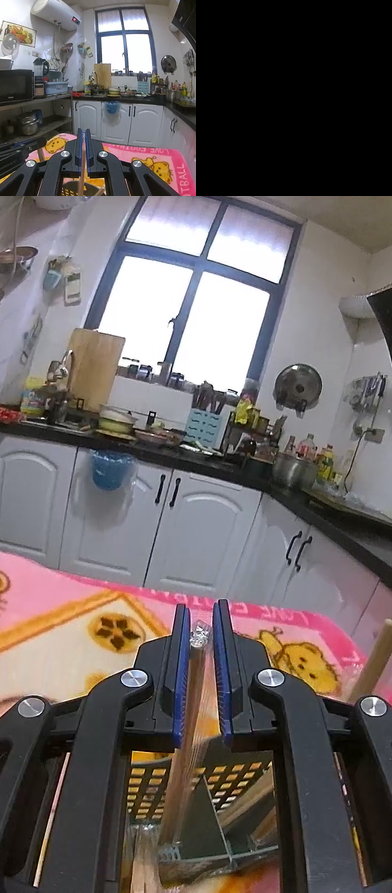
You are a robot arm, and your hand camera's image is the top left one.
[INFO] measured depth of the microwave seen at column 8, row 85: 63.5 cm.
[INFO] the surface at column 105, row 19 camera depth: 197.2 cm.
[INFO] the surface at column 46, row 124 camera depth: 126.2 cm.
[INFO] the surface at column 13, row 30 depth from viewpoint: 86.8 cm.
